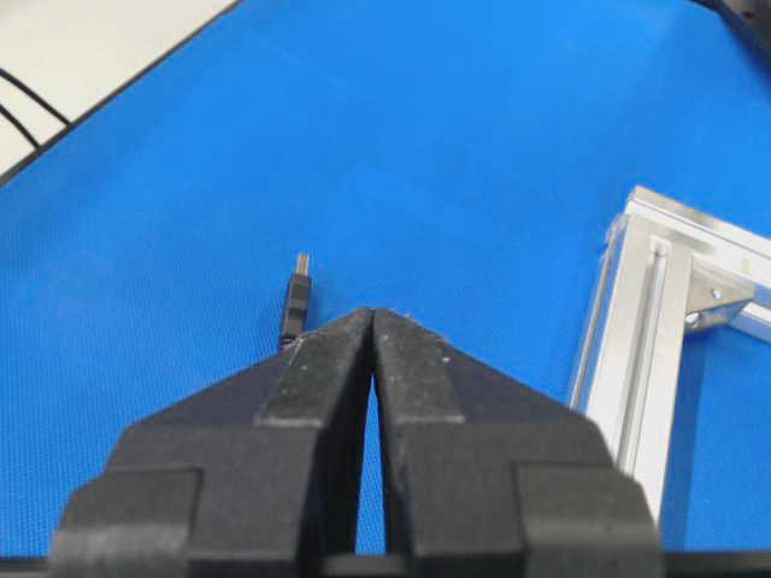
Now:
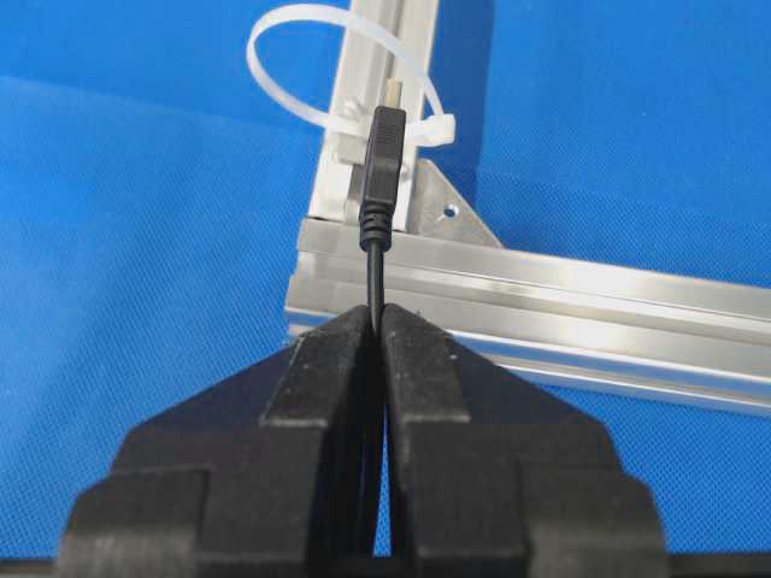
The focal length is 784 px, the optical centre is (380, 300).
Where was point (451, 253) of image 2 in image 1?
out of view
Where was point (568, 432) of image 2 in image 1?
on the gripper
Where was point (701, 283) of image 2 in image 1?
out of view
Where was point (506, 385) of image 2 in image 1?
on the gripper
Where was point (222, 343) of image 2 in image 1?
out of view
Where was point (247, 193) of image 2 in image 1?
out of view
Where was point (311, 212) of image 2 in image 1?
out of view
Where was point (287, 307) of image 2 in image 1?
out of view
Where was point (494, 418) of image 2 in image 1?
on the gripper
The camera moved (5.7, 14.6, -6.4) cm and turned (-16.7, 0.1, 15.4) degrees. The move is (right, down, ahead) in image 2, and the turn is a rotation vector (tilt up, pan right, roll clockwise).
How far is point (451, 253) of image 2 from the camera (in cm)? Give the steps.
In image 1: out of view, so can't triangulate
Depth by eye ≈ 22.8 cm
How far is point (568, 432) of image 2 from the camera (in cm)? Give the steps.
In image 1: it moves with the camera, so can't triangulate
Depth by eye ≈ 8.0 cm
